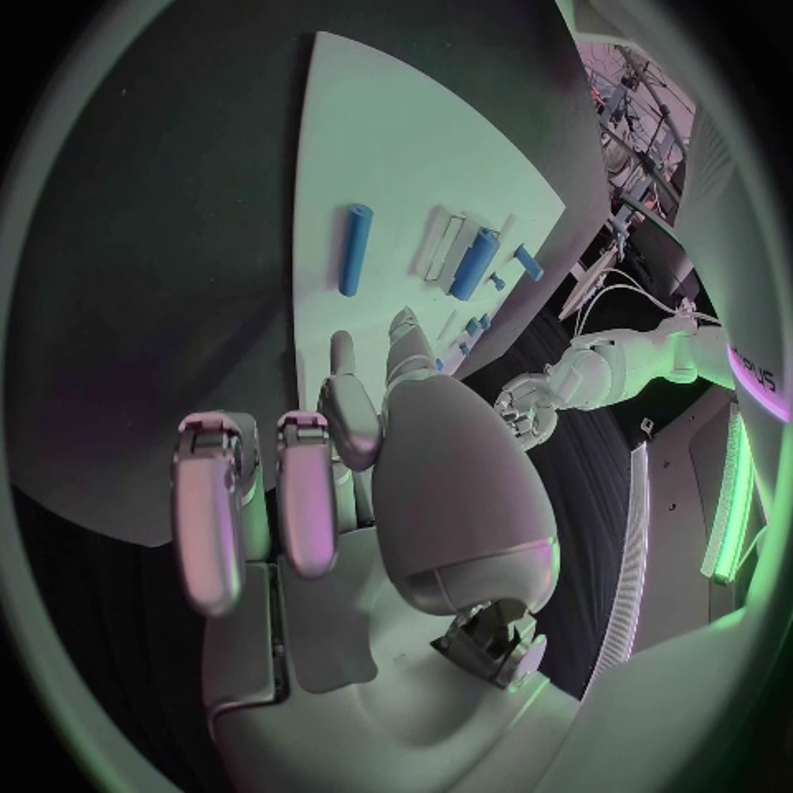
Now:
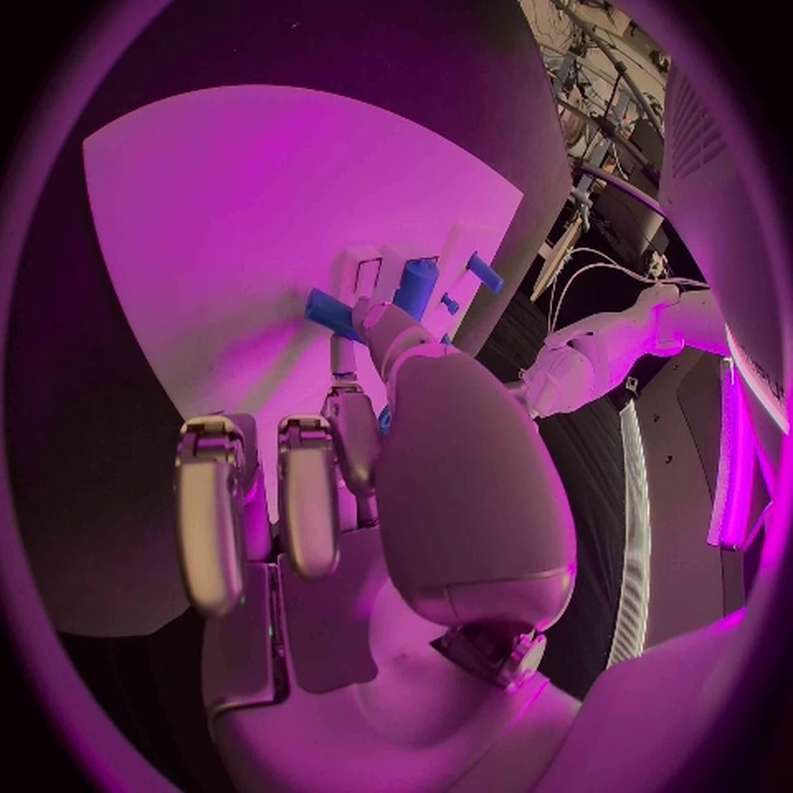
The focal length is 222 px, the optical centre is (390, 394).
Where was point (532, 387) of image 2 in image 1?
[556, 379]
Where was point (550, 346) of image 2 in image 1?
[576, 346]
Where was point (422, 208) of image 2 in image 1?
[492, 194]
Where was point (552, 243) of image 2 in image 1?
[586, 267]
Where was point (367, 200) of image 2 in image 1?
[462, 174]
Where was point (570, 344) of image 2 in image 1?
[593, 348]
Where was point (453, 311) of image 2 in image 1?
[499, 288]
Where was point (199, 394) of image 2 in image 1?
[312, 270]
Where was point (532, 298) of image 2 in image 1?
[560, 316]
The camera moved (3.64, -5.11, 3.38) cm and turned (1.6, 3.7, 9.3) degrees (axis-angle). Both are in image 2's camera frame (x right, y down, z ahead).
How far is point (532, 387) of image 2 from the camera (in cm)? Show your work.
Same point in image 1: (556, 379)
Lens distortion: too large to triangulate
Estimated depth ≈ 31.6 cm
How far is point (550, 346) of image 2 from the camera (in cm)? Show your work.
Same point in image 1: (576, 346)
Lens distortion: too large to triangulate
Estimated depth ≈ 31.5 cm
